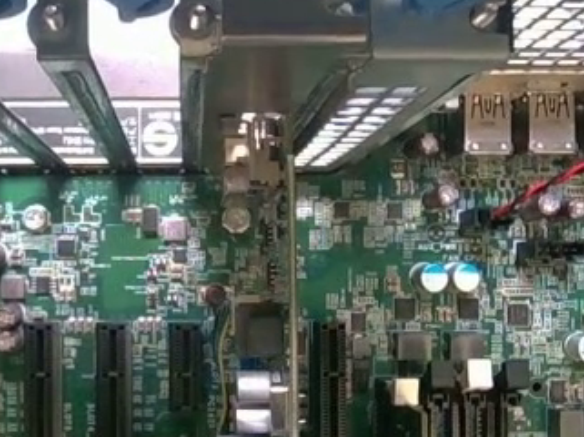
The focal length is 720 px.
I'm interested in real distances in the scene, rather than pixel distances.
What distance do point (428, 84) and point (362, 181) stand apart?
0.097 meters

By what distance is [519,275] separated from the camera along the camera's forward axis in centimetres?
22.2

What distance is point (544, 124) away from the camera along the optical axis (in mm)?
210

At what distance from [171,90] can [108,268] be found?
0.184 ft

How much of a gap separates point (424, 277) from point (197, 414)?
0.076 metres

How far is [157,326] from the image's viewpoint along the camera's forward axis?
8.08 inches

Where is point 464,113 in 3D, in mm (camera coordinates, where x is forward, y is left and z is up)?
(207, -47, 28)

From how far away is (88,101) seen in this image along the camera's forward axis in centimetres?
12.6

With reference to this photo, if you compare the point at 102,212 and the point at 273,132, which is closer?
the point at 273,132

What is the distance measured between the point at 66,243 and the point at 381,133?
9.8cm

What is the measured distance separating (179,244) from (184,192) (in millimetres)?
16

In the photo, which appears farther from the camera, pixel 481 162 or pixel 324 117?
pixel 481 162

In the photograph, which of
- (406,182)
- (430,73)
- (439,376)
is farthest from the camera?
(406,182)

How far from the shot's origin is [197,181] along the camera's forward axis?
0.692 ft

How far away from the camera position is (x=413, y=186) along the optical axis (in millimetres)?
220

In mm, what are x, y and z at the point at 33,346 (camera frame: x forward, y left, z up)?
(195, 73, -36)

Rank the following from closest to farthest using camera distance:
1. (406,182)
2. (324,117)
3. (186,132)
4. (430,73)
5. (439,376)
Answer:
(430,73) → (324,117) → (186,132) → (439,376) → (406,182)

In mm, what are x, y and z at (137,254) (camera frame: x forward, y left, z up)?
(206, 45, -10)

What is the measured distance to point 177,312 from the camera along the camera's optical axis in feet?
0.678

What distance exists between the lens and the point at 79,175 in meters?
0.206

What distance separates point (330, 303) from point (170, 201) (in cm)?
5.6

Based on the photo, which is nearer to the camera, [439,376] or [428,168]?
[439,376]

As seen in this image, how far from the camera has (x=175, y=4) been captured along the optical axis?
3.97 inches
